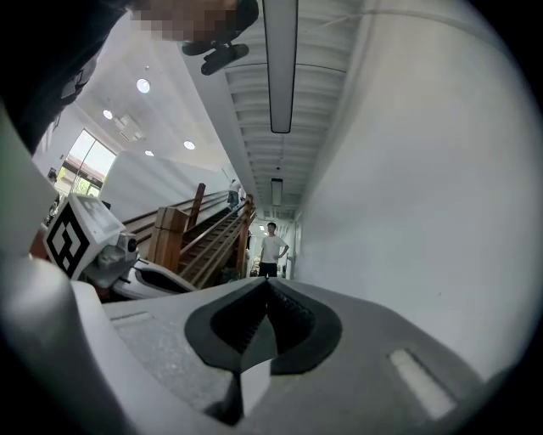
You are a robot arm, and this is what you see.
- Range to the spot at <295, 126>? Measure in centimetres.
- 142.4 cm or so.
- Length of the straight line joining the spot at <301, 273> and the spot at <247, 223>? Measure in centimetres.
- Estimated: 163.9 cm.
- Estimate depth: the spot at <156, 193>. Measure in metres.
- 2.171 m, roughly.
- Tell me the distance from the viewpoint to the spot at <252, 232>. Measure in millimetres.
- Looks like 3974 mm.
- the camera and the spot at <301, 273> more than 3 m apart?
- no
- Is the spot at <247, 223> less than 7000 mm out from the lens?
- yes
